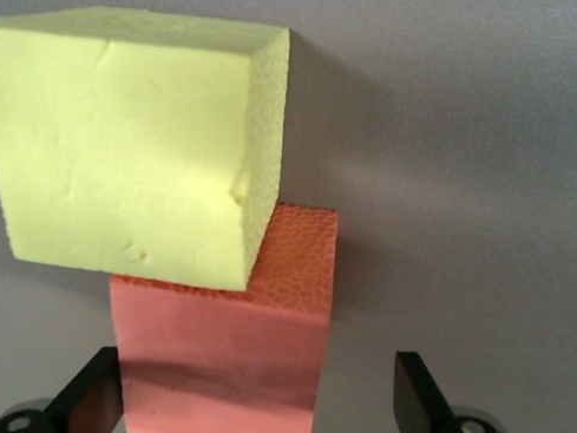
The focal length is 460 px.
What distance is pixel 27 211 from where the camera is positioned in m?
0.112

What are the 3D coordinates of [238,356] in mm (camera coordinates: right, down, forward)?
(-13, 38, 126)

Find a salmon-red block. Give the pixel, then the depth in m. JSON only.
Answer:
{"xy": [224, 368], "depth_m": 0.128}

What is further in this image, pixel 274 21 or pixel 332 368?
pixel 332 368

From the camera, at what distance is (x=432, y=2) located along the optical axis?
0.432ft

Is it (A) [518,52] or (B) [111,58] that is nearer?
(B) [111,58]

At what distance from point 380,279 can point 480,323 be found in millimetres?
45

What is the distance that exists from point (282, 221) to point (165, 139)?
0.211ft

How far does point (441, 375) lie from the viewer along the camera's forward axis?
0.644 feet

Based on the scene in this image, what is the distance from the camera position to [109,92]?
0.312 ft

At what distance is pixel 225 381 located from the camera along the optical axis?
0.131 m

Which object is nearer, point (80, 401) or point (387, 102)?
point (80, 401)

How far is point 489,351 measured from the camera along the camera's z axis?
18.7cm

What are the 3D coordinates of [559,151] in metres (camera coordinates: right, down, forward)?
(0.088, -0.021, 0.147)

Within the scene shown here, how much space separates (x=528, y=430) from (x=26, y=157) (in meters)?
0.222

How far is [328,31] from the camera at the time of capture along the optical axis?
0.456 ft

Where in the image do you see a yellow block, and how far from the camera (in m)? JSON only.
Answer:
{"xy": [132, 138], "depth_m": 0.099}

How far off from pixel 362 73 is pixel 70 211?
3.71 inches

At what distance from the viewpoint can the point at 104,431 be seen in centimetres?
13.6
